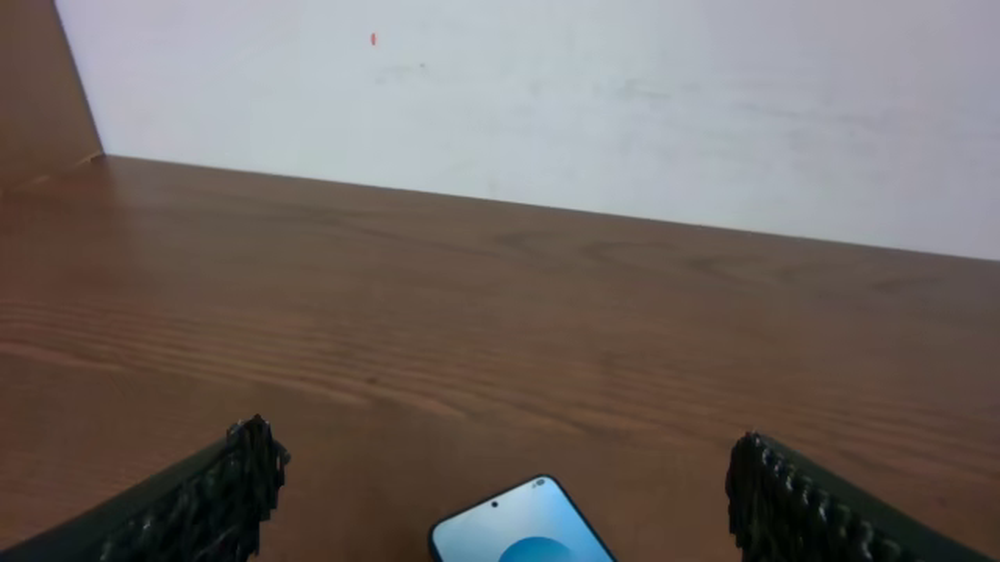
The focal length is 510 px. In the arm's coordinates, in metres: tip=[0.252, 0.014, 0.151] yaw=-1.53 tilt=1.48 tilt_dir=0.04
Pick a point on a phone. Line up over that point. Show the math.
Phone: at (525, 525)
Going straight down, the gripper lands: below the image
Gap right in the image: about 0.026 m
Gap up in the image: about 0.088 m
Image right, in the arm's axes = (cos(yaw), sin(yaw)) = (cos(-1.53), sin(-1.53)) = (0.041, -0.999)
Image up, in the arm's axes = (-sin(yaw), cos(yaw)) = (0.999, 0.041)
Move = gap right * image right + gap up * image up = 0.026 * (0.041, -0.999) + 0.088 * (0.999, 0.041) = (0.089, -0.022) m
Target = tip + move = (0.252, 0.014) + (0.089, -0.022) = (0.341, -0.008) m
Length of the move = sqrt(0.089^2 + (-0.022)^2) = 0.092 m
Already lined up (within 0.02 m)? 0.092 >= 0.02, so no
